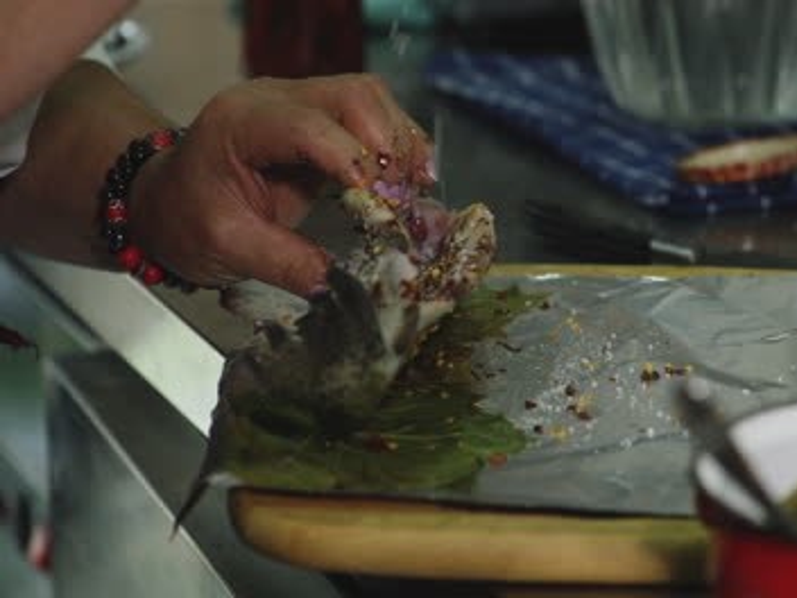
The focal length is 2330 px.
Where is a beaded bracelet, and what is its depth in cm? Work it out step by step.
Position in the image: (121, 209)
Endpoints: (132, 141), (146, 284)
Size in the image = √((146 − 132)² + (284 − 141)²) = 144 px
Physical size ≈ 7.9 cm
Depth = focal length × physical size ÷ size in the image = 2330 × 7.9 ÷ 144 = 127.8 cm
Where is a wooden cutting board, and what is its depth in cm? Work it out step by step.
Position in the image: (483, 528)
Endpoints: (247, 542), (696, 519)
Size in the image = √((696 − 247)² + (542 − 519)²) = 450 px
Physical size ≈ 18.2 cm
Depth = focal length × physical size ÷ size in the image = 2330 × 18.2 ÷ 450 = 94.2 cm
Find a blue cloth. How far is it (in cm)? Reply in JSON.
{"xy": [646, 146], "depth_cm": 161.4}
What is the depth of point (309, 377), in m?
1.032
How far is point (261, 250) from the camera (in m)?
1.158
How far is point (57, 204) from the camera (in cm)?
133.0
